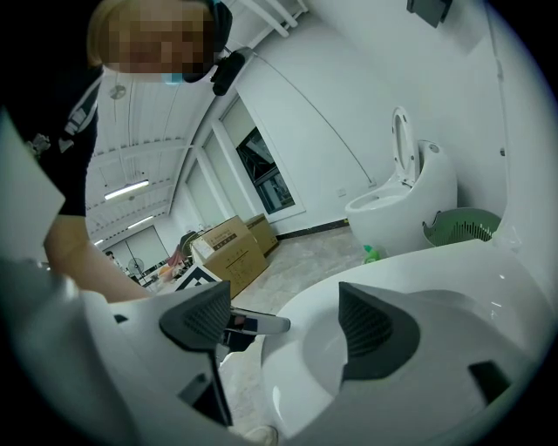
When the point at (299, 129) and the point at (323, 110) are compared by camera distance, the farther is the point at (299, 129).
The point at (299, 129) and the point at (330, 227) sit about 1267 mm from each other.
In this image, the depth of the point at (300, 268) is roughly 1139 mm.
Depth-wise, of the point at (330, 227) and the point at (381, 216), the nearer is the point at (381, 216).
The point at (178, 174) is at a depth of 3358 mm.
